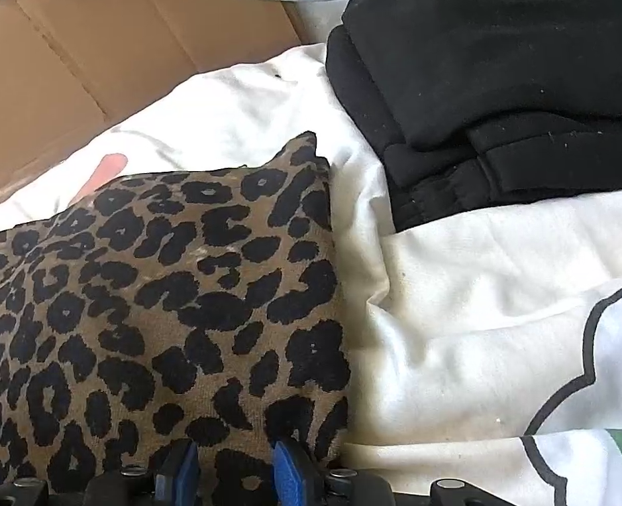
In this image, which is closer: the surface at column 155, row 428 or the surface at column 456, row 285? Answer in a sentence.
Between the surface at column 155, row 428 and the surface at column 456, row 285, the one closer to the camera is the surface at column 155, row 428.

In this image, which is closer: the surface at column 51, row 58 or the surface at column 191, row 424? Answer in a sentence.
Between the surface at column 51, row 58 and the surface at column 191, row 424, the one closer to the camera is the surface at column 191, row 424.

In this image, which is closer: the surface at column 581, row 63 or the surface at column 601, row 369? Answer in a sentence.
Between the surface at column 581, row 63 and the surface at column 601, row 369, the one closer to the camera is the surface at column 601, row 369.

How far is the surface at column 617, row 375 from me, looking through this camera? Use inches. Answer in a sentence.
The image puts the surface at column 617, row 375 at a depth of 5.4 in.

Please determine how far apart the surface at column 155, row 428 and the surface at column 51, row 58 are. Use inches. Answer in a sentence.
The estimated distance from the surface at column 51, row 58 to the surface at column 155, row 428 is 17.5 in.

Give the 3D distance separating the surface at column 581, row 63 and the surface at column 191, row 424. Use inches. Answer in a sentence.
From the surface at column 581, row 63 to the surface at column 191, row 424 it is 9.8 in.

How far is the surface at column 456, row 285 away from the surface at column 617, row 375? Use inches. Answer in a sentence.
Measured point to point, the surface at column 456, row 285 and the surface at column 617, row 375 are 2.9 in apart.

